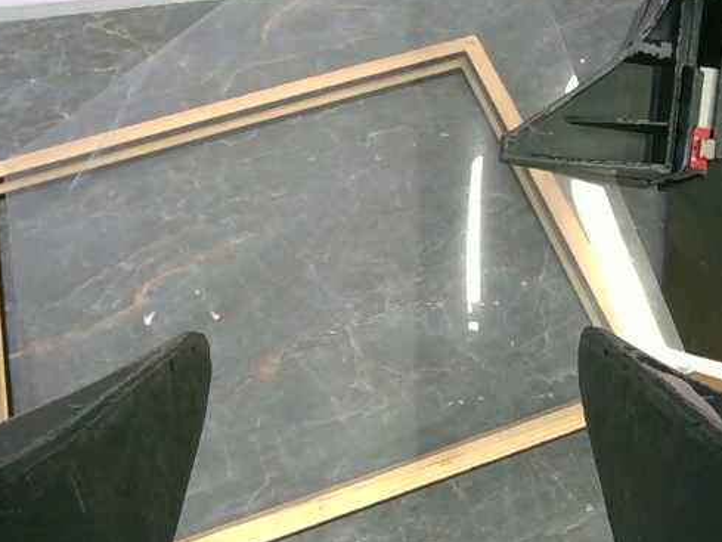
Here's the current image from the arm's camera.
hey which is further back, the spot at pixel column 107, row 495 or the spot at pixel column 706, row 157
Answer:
The spot at pixel column 706, row 157
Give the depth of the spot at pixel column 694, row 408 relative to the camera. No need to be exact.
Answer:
Around 0.09 m
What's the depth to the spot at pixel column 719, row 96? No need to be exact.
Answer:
Around 0.28 m
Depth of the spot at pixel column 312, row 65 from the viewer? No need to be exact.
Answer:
Around 0.56 m
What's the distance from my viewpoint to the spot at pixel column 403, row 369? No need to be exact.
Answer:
Around 0.44 m
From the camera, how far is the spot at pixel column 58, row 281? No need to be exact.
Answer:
Around 0.49 m
